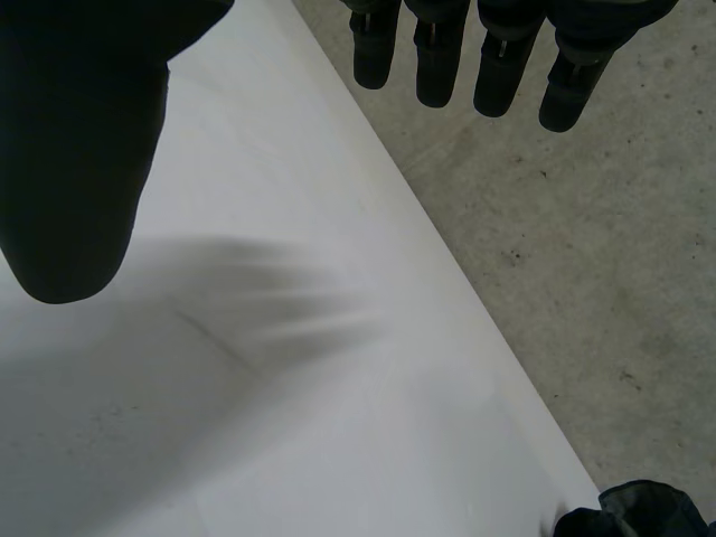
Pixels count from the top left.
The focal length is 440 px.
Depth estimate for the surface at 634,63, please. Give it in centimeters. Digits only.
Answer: 55.3
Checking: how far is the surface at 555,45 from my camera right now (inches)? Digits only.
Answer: 23.5
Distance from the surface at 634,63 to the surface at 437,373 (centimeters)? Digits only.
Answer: 48.8
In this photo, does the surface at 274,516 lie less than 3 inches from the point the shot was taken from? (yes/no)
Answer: No
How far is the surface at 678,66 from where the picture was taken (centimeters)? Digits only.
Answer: 53.0
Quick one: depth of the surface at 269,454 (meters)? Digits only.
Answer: 0.182
